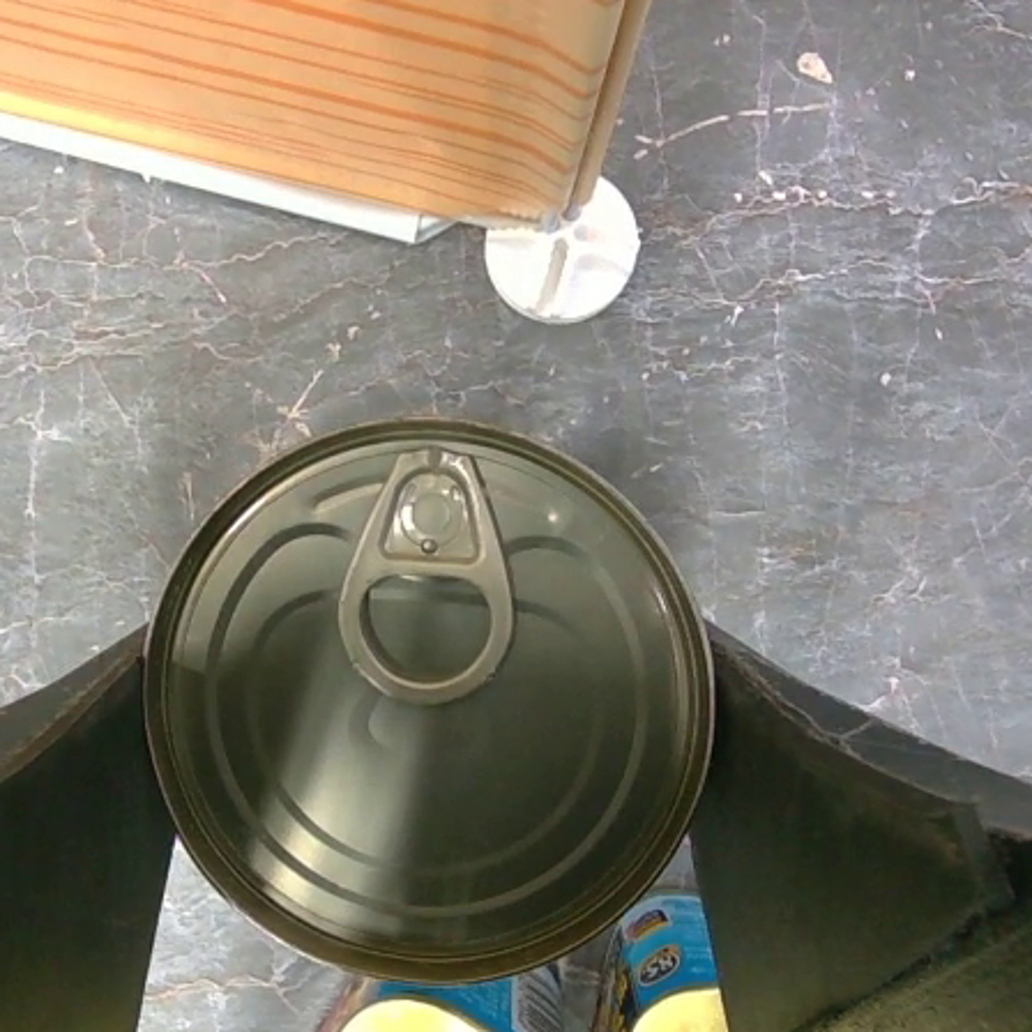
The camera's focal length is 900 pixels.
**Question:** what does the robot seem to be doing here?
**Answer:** Picking up or placing an item

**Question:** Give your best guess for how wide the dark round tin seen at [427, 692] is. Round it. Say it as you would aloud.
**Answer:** seven centimetres

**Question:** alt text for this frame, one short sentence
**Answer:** Wrist view of a gripper around a pull-tab can above a grey marbled surface.

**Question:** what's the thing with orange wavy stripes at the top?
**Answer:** A wood-grain panel or board

